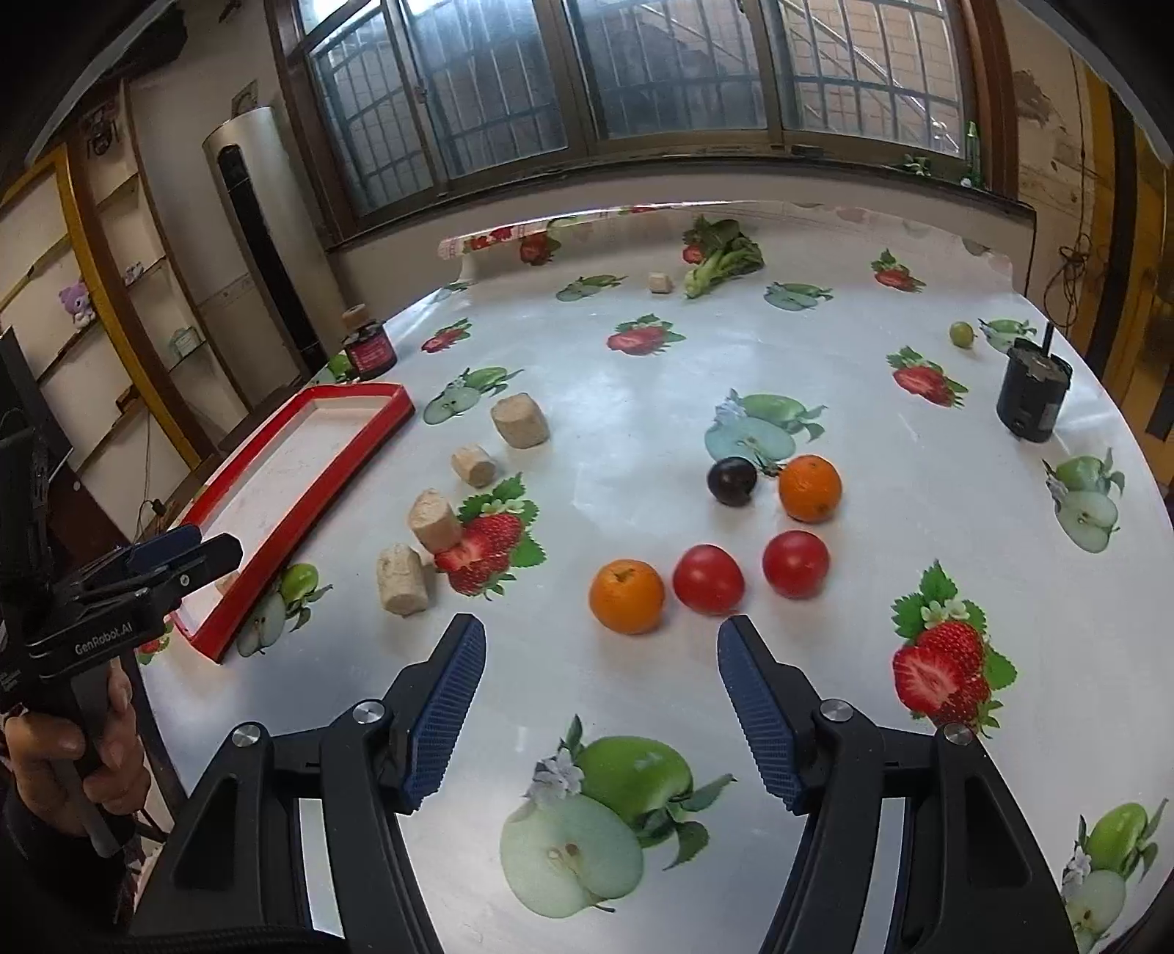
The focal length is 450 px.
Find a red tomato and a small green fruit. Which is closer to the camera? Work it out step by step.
Red tomato: pixel (706, 577), depth ≈ 19.6 cm
Small green fruit: pixel (633, 776), depth ≈ 16.3 cm
Depths: 16.3 < 19.6
Answer: small green fruit
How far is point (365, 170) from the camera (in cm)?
154.9
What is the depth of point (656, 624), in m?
0.212
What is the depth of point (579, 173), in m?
1.157
